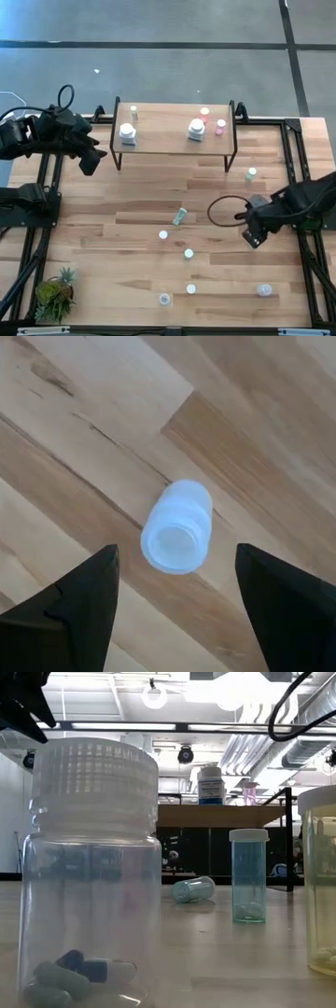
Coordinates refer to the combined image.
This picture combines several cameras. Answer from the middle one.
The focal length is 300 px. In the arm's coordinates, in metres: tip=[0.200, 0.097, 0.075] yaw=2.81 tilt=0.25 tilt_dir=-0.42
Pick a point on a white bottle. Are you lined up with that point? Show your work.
White bottle: at (176, 527)
Spot straight below the gripper: (191, 534)
Gap right in the picture: about -0.006 m
Gap up in the picture: about 0.002 m
Picture right, in the arm's axes = (cos(yaw), sin(yaw)) = (cos(2.81), sin(2.81)) = (-0.946, 0.326)
Picture up, in the arm's axes = (-sin(yaw), cos(yaw)) = (-0.326, -0.946)
Move = gap right * picture right + gap up * picture up = -0.006 * (-0.946, 0.326) + 0.002 * (-0.326, -0.946) = (0.005, -0.004) m
Target = tip + move = (0.200, 0.097) + (0.005, -0.004) = (0.205, 0.093) m
Length of the move = sqrt(0.005^2 + (-0.004)^2) = 0.006 m
Lined up (within 0.02 m)? 0.006 < 0.02, so yes
